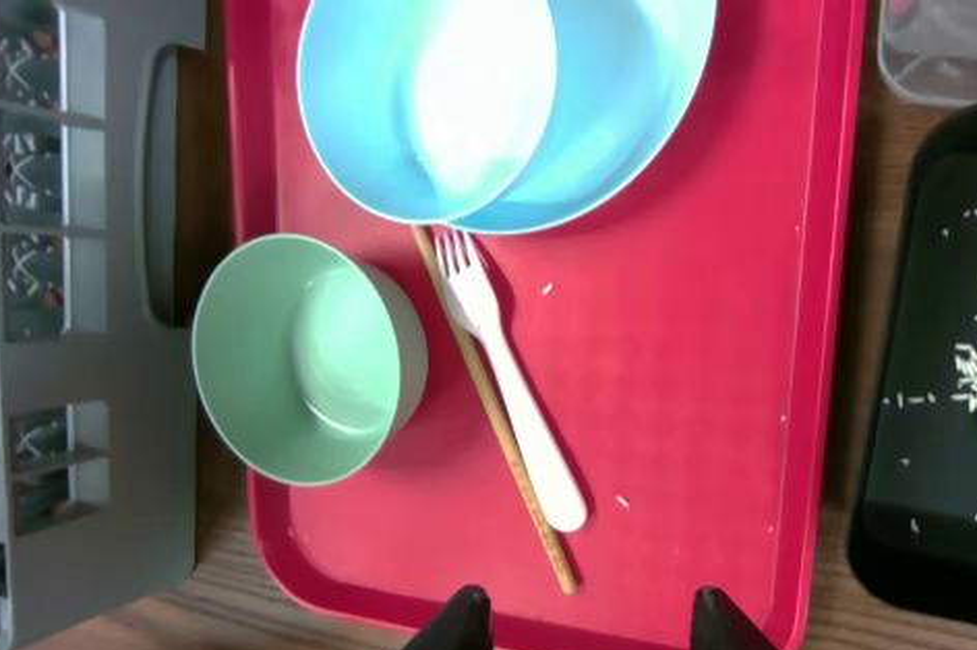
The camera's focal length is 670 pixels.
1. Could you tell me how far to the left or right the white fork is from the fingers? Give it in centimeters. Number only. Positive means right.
-5.9
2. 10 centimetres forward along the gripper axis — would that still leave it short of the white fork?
Yep
